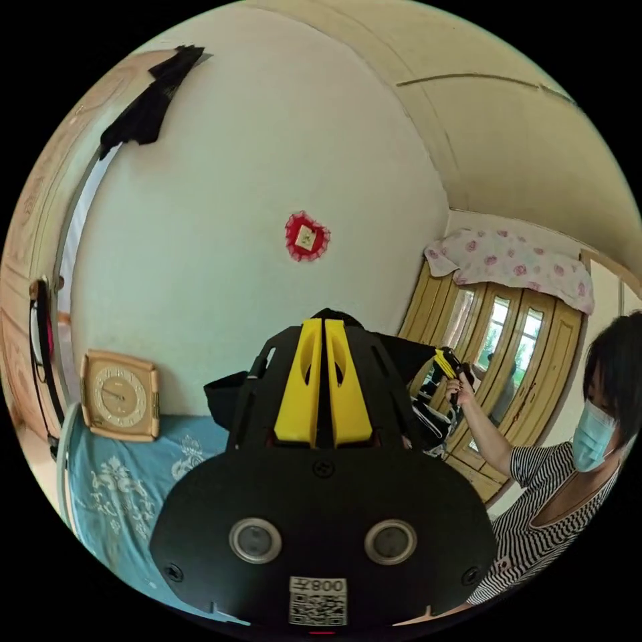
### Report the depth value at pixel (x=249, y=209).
~0.882 meters

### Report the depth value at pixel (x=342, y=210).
~1.284 meters

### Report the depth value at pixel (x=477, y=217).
~2.144 meters

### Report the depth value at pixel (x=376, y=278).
~1.833 meters

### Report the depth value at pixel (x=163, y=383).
~0.832 meters

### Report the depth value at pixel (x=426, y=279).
~2.415 meters

